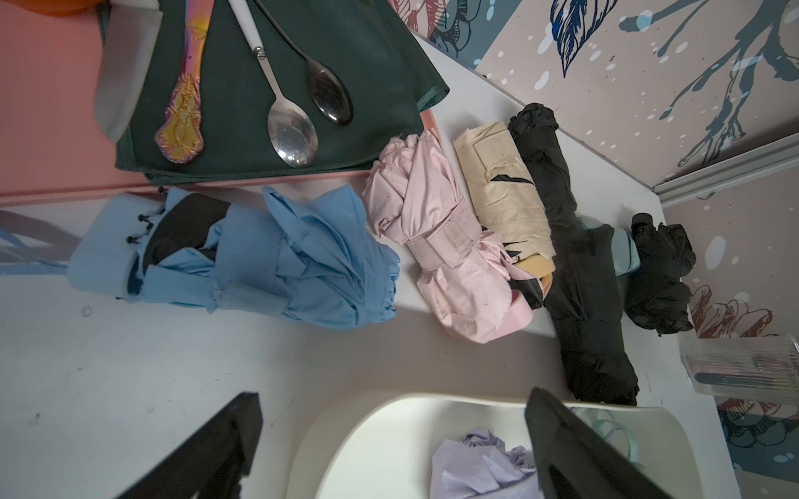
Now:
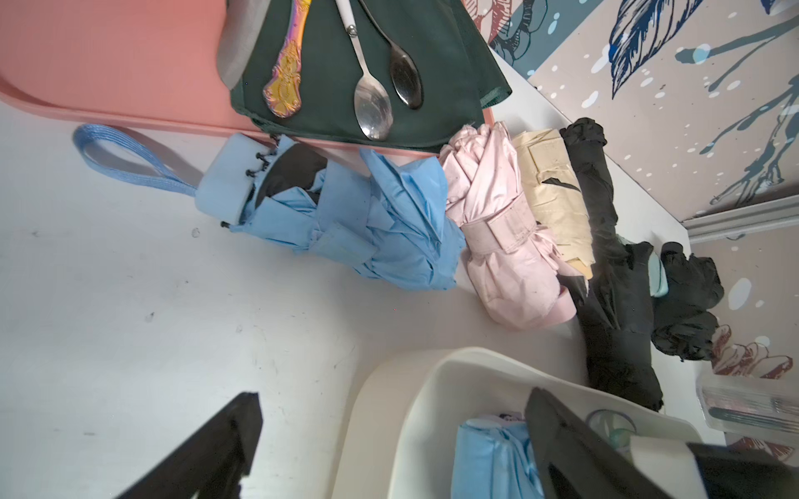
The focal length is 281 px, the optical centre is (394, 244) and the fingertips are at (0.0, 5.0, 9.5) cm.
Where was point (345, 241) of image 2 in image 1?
[250, 298]
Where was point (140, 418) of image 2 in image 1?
out of view
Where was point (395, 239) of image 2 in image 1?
[309, 284]
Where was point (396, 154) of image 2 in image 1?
[322, 178]
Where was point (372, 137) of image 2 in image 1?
[296, 164]
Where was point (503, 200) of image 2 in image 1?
[440, 213]
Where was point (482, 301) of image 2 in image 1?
[437, 318]
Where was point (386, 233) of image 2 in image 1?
[298, 279]
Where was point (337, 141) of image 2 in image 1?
[251, 178]
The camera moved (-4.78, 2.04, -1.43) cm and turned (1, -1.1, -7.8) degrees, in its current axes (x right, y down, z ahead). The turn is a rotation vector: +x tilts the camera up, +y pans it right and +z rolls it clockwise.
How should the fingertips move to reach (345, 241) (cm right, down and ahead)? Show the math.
Same point in image 1: (250, 298)
Lens distortion: small
With the camera's turn undone = (250, 298) rotated by (-1, 1.1, 7.8) degrees = (250, 283)
Shift in x = 250 − 345 = -95 px
Pixels from centre = 250 − 394 = -144 px
Depth = (focal length × move right − pixels from centre × move ahead) ÷ shift = (281 × (-4.78) − (-144) × (-1.43)) ÷ (-95) = (-1343.18 − 205.92) ÷ (-95) = -1549.1 ÷ (-95) = 16.3 cm
Right of the camera = (x − centre x) × depth ÷ focal length = (345 − 394) × 16.3 ÷ 281 = -2.8 cm
Down from the camera = (y − centre y) × depth ÷ focal length = (241 − 244) × 16.3 ÷ 281 = -0.2 cm
From the fingertips = (right, down, depth) − fingertips = (-2.8, -0.2, 16.3) − (0.0, 5.0, 9.5) = (-2.8, -5.2, 6.8) cm
Between the fingers? no
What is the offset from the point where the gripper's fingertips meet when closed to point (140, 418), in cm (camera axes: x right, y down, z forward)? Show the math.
Same point in image 1: out of view, so can't triangulate
Estimated depth ≈ 14.0 cm
Right of the camera ≈ -12.7 cm
Down from the camera ≈ 8.2 cm
From the fingertips = (right, down, depth) − fingertips = (-12.7, 8.2, 14.0) − (0.0, 5.0, 9.5) = (-12.7, 3.2, 4.5) cm
Between the fingers? no
